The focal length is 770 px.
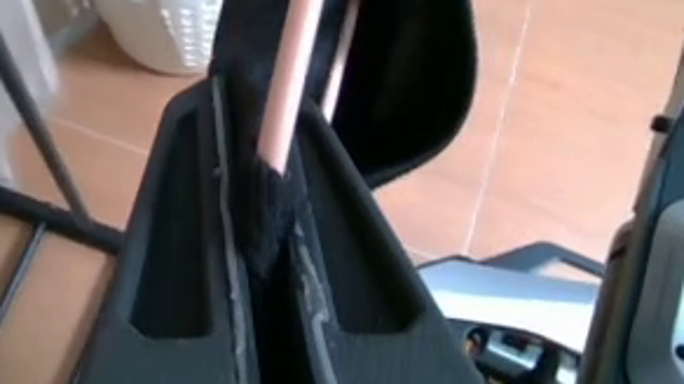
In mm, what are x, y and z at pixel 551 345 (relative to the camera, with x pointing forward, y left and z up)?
(1052, -256, -192)

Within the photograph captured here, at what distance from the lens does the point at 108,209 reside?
1.294 m

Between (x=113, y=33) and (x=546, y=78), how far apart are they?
83.0 cm

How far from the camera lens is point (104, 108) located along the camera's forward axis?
4.489ft

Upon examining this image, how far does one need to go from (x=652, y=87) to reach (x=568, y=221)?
1.059ft

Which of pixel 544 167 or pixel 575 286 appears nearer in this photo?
pixel 575 286

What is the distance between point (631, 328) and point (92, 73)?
1.183 m

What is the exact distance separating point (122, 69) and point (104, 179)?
0.231m

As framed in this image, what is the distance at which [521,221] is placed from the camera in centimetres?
140.3

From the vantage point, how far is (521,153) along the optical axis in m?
1.453

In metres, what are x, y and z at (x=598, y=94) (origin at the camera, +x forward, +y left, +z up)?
(1.514, -0.458, 0.183)

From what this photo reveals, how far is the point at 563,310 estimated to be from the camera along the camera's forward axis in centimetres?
105.2

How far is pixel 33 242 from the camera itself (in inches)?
49.51

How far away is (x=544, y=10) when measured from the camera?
1.577 m

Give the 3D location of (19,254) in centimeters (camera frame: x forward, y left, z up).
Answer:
(124.8, 55.8, -11.0)

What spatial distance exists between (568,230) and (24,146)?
0.964 m

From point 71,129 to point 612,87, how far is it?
100.5cm

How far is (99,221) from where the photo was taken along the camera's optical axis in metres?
1.282

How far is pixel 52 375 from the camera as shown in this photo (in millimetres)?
1182
